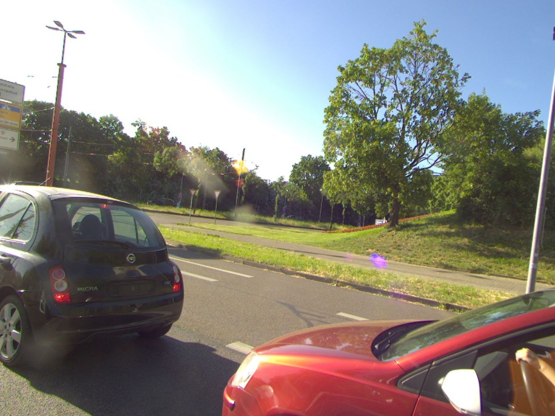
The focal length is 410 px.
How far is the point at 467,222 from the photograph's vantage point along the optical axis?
21506 millimetres

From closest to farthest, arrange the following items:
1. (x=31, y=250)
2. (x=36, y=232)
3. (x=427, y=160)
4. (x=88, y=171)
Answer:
(x=31, y=250), (x=36, y=232), (x=427, y=160), (x=88, y=171)

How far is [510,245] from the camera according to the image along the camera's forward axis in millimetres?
17660

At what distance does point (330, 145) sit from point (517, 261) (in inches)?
412

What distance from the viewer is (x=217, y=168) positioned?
1817 inches

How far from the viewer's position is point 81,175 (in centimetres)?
7089

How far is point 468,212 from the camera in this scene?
21912mm

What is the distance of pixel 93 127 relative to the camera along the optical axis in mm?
72385

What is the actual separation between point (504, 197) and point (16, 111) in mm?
25076

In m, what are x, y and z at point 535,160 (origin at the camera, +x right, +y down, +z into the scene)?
(12.52, -2.20, 19.34)

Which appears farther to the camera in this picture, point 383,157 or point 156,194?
point 156,194

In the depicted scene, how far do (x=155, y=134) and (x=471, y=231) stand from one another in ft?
222

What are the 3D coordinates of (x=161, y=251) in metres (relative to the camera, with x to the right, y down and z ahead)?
(-1.24, 0.45, 4.39)

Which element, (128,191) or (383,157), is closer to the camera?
(383,157)

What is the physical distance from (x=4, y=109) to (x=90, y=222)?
67.5ft

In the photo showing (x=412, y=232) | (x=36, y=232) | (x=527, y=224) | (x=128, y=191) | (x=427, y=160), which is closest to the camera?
(x=36, y=232)

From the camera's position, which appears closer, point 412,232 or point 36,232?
point 36,232

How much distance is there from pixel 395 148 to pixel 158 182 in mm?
58914

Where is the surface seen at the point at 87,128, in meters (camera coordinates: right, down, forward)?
(-29.75, -11.93, 65.20)

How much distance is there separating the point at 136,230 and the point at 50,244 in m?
0.86

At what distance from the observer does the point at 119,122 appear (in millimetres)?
75430

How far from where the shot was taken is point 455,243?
19150 mm

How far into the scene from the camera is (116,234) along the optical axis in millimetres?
3902
